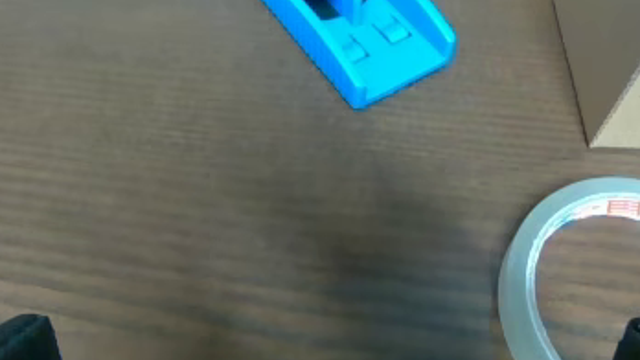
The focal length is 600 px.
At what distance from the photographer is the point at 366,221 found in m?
0.220

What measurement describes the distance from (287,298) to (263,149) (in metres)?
0.061

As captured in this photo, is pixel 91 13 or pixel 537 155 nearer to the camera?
pixel 537 155

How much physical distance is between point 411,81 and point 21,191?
159 mm

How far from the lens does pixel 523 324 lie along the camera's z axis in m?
0.192

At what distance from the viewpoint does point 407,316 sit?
20.2cm

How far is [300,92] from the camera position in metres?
0.251

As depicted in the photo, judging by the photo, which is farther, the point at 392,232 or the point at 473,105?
the point at 473,105

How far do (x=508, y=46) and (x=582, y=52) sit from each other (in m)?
0.033

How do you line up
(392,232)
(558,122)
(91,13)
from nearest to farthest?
(392,232) → (558,122) → (91,13)

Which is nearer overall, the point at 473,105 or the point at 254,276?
the point at 254,276

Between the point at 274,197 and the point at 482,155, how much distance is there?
0.273ft

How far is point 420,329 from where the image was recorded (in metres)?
0.200

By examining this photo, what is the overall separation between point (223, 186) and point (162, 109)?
0.047 metres

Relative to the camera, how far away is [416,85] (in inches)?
9.93

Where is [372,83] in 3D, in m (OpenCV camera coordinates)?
(0.021, -0.040, 0.242)

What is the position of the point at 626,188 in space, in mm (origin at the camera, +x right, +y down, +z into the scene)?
(112, 3, 215)

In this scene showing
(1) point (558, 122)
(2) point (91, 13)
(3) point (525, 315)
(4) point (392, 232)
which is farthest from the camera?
(2) point (91, 13)

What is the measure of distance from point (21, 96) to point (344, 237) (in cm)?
15.0

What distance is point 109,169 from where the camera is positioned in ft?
0.763

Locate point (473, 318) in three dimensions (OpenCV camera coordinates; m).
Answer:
(0.051, 0.046, 0.202)

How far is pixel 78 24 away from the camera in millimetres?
273

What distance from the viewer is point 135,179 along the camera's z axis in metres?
0.230
